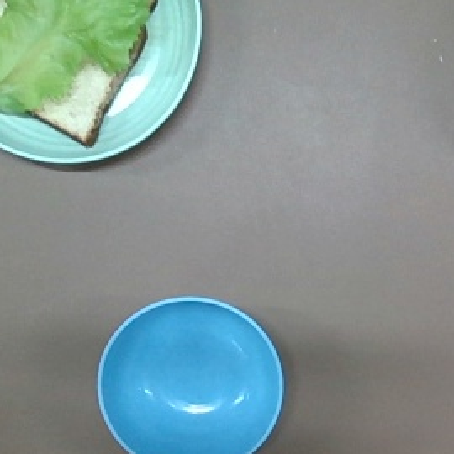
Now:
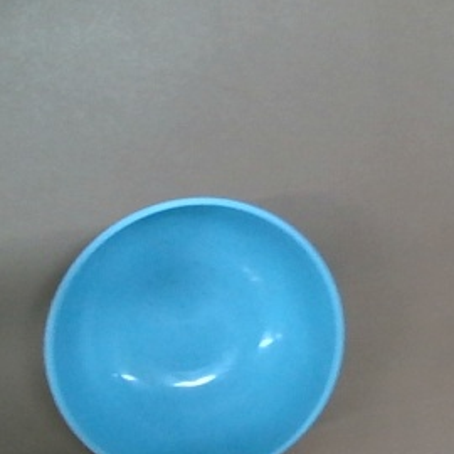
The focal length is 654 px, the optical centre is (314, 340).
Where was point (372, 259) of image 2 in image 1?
[333, 364]
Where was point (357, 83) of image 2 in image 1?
[345, 248]
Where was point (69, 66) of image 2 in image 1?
[167, 207]
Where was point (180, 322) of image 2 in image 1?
[193, 370]
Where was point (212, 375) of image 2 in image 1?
[204, 410]
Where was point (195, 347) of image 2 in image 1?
[198, 388]
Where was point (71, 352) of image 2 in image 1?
[116, 368]
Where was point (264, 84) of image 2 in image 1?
[282, 238]
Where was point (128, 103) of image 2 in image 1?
[195, 233]
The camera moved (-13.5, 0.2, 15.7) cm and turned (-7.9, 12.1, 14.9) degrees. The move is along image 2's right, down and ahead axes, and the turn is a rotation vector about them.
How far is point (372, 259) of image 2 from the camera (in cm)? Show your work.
Same point in image 1: (333, 364)
Lens distortion: small
Without the rotation = (333, 364) rotated by (7.9, -12.1, -14.9) degrees = (188, 286)
Shift in x = 188 - 372 = -184 px
Pixels from centre = 188 - 314 = -126 px
Depth = (focal length × move right - pixels from centre × move ahead) / shift = (654 × (-13.5) - (-126) × 15.7) / (-184) = (-8829 - (-1978.2)) / (-184) = -6850.8 / (-184) = 37.2 cm
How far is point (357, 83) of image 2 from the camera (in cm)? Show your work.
Same point in image 1: (345, 248)
Lens distortion: small
Without the rotation = (345, 248) rotated by (7.9, -12.1, -14.9) degrees = (168, 165)
Shift in x = 168 - 357 = -189 px
Pixels from centre = 168 - 314 = -146 px
Depth = (focal length × move right - pixels from centre × move ahead) / shift = (654 × (-13.5) - (-146) × 15.7) / (-189) = (-8829 - (-2292.2)) / (-189) = -6536.8 / (-189) = 34.6 cm
